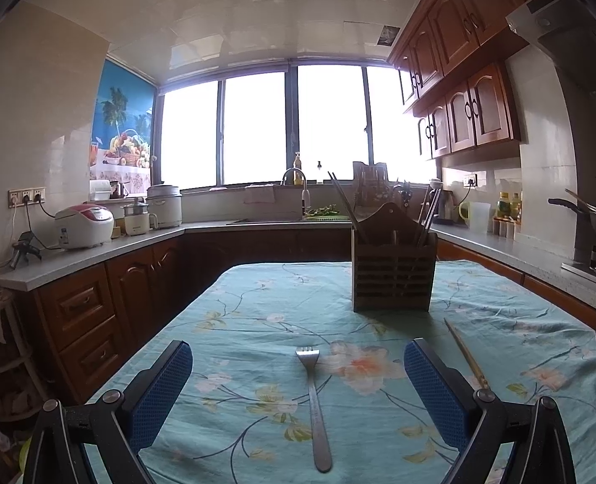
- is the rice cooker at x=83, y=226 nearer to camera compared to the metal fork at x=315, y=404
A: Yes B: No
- B
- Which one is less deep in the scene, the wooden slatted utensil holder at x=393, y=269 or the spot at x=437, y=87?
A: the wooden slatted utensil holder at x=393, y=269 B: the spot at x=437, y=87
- A
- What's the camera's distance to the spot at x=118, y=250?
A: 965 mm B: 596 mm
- A
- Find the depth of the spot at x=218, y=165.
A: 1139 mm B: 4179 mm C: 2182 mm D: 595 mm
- C
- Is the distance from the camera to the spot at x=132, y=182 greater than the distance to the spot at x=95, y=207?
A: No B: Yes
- B
